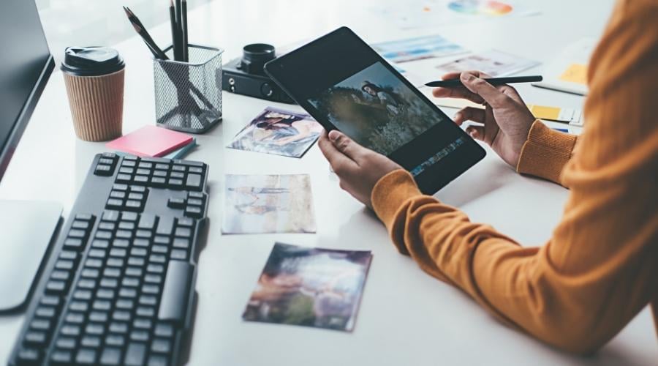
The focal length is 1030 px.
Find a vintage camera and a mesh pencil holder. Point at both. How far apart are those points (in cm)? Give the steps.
Vintage camera: pixel (253, 75), depth ≈ 136.7 cm
Mesh pencil holder: pixel (188, 90), depth ≈ 126.4 cm
Gap across the image ≈ 7.7 cm
Depth gap = 136.7 - 126.4 = 10.3 cm
Distance = √(gap across the image² + depth gap²) = √(7.7² + 10.3²) = 12.9 cm
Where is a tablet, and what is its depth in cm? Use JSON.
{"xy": [374, 106], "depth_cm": 116.7}
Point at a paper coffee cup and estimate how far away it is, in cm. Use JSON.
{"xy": [95, 91], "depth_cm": 119.8}
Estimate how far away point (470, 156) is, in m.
1.200
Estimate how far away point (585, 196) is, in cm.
88.5
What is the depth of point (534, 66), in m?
1.544
